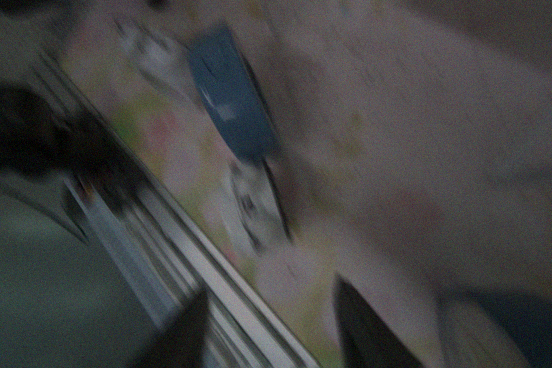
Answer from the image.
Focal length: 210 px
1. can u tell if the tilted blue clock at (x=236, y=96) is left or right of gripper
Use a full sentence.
For alignment with the tilted blue clock at (x=236, y=96), the direction of travel is left.
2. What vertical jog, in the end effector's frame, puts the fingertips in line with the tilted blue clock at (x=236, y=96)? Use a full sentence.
The TCP, moving up or down in the tool frame to center on the tilted blue clock at (x=236, y=96), needs to go 2.6 inches up.
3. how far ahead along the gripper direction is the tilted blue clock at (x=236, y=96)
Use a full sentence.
The remaining forward travel before the fingers are even with the tilted blue clock at (x=236, y=96) is 4.1 inches.
